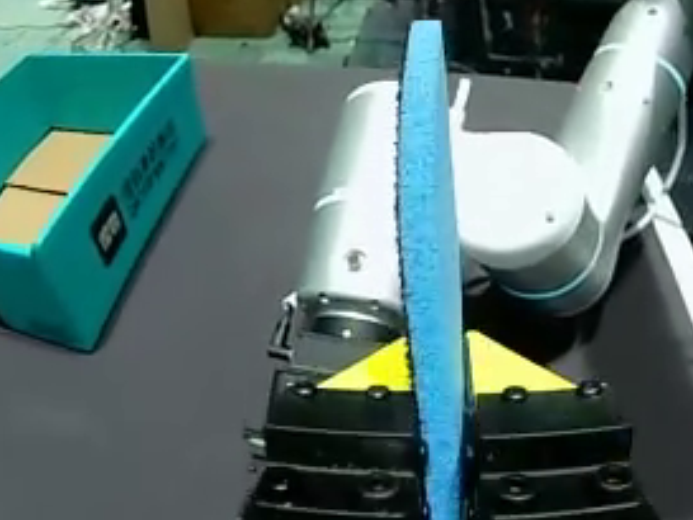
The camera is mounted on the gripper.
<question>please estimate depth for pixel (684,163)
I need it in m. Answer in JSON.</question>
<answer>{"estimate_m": 1.804}</answer>
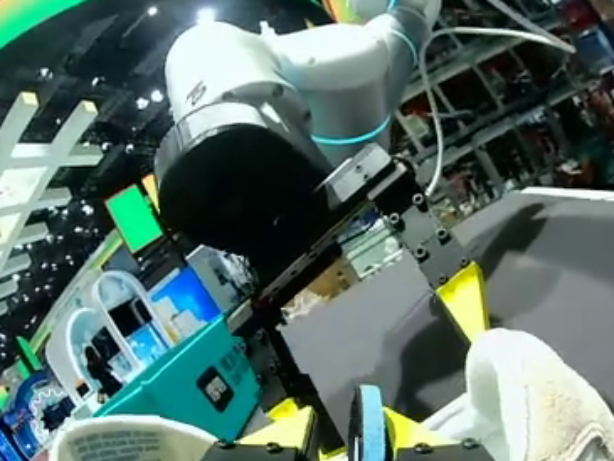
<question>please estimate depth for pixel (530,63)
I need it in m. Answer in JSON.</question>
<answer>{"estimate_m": 1.884}</answer>
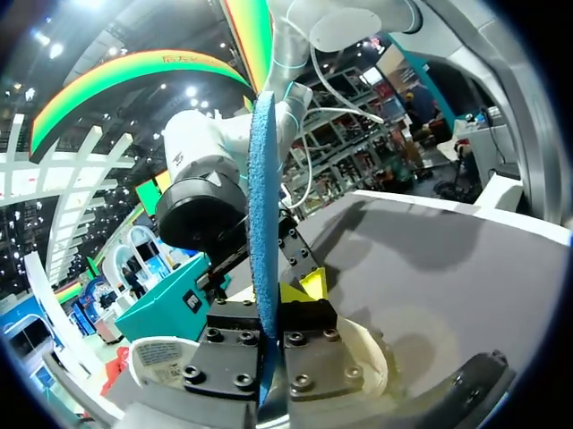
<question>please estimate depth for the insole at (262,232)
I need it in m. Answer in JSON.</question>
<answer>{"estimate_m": 0.073}</answer>
